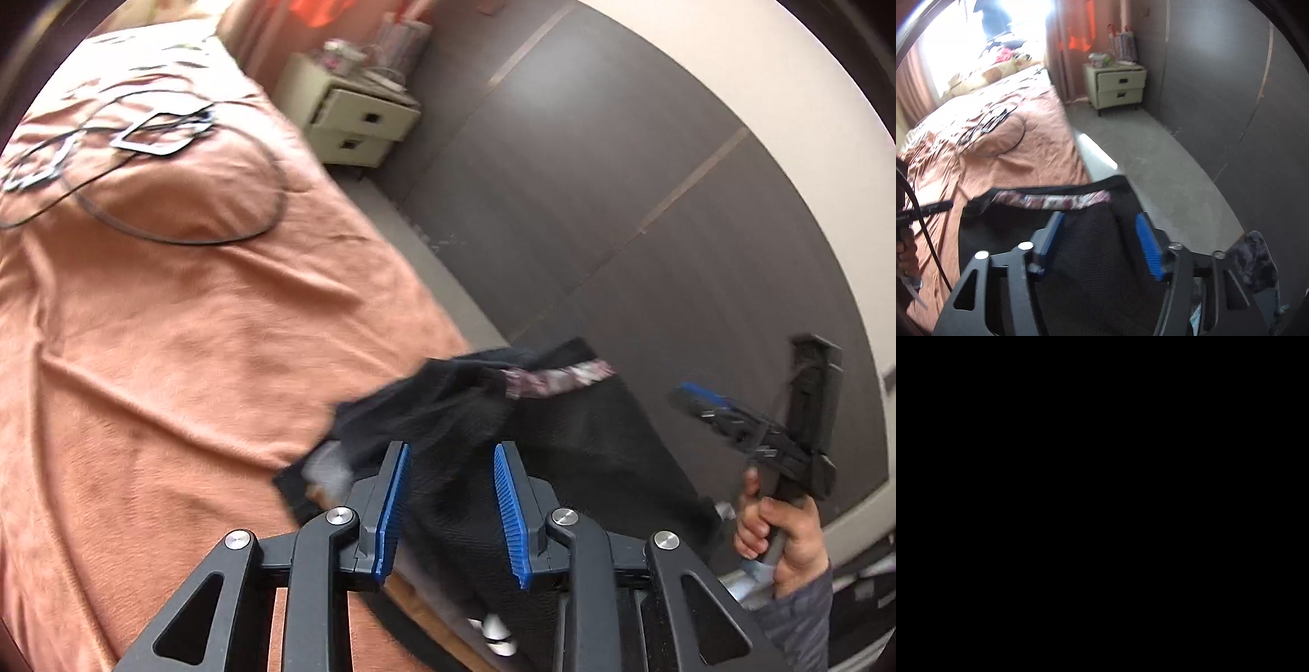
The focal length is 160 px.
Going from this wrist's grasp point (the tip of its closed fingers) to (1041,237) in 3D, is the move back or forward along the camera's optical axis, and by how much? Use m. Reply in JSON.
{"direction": "back", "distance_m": 0.042}

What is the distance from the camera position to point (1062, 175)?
40.5 centimetres

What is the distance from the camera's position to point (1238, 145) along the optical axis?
73.2 centimetres

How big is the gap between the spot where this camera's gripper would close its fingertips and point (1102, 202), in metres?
0.15

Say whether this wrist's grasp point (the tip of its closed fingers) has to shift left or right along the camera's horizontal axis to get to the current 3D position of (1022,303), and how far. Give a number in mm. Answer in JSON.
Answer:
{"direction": "left", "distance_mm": 30}

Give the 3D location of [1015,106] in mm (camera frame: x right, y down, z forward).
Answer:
(-401, -321, 640)

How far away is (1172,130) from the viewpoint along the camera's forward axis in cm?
129.7

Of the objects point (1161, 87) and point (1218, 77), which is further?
point (1161, 87)

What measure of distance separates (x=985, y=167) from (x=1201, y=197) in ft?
3.67

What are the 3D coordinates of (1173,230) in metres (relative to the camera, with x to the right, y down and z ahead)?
(0.379, 0.286, 0.756)

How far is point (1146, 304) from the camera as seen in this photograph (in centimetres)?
16.3

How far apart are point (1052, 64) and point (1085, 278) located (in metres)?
1.63

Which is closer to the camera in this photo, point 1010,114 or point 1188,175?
point 1010,114

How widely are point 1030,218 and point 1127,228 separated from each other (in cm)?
16.0

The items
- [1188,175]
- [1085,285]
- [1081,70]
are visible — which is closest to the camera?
[1085,285]

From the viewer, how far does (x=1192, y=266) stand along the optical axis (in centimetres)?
6.2

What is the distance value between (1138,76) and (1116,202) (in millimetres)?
1425

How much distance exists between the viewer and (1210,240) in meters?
0.70

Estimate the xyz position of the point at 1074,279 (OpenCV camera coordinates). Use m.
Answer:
(-0.038, 0.146, 0.195)

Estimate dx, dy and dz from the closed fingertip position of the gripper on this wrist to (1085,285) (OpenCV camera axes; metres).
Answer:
(-0.023, 0.116, 0.060)

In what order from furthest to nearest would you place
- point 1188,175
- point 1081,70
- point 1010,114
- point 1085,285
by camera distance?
1. point 1081,70
2. point 1188,175
3. point 1010,114
4. point 1085,285

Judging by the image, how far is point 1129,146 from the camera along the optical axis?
3.822ft

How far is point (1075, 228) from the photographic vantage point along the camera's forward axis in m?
0.25

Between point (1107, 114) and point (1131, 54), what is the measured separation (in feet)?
2.31

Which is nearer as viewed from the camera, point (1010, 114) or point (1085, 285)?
point (1085, 285)

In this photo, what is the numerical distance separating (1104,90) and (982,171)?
1.20 meters

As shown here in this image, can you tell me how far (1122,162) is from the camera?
1.06 m
